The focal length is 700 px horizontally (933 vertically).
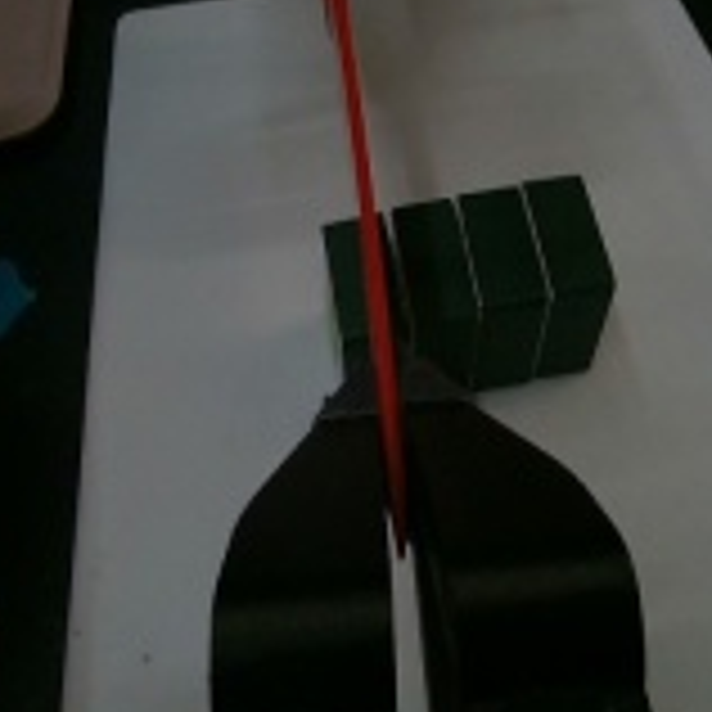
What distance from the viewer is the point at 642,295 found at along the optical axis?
22.9 cm

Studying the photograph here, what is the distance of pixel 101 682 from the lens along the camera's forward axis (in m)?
0.185

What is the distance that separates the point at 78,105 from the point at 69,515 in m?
0.138

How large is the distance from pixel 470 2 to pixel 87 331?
19.0cm

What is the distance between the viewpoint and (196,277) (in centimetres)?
23.9

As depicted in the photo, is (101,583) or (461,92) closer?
(101,583)

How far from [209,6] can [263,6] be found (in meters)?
0.024

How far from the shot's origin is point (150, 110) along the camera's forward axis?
275mm

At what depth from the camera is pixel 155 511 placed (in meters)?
0.204

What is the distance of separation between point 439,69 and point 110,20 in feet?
0.485

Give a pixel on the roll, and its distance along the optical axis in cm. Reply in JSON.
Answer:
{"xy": [493, 281], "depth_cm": 19.1}

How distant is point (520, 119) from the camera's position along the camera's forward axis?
10.48 inches

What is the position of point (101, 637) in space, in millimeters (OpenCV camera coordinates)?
(-67, 56, 190)

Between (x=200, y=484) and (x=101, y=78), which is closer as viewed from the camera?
(x=200, y=484)

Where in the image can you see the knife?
(358, 146)

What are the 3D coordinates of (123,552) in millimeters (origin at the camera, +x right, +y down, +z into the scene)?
(-65, 41, 199)

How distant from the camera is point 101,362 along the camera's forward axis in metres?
0.226

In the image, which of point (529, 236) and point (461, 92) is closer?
point (529, 236)

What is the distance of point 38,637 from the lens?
0.624 ft
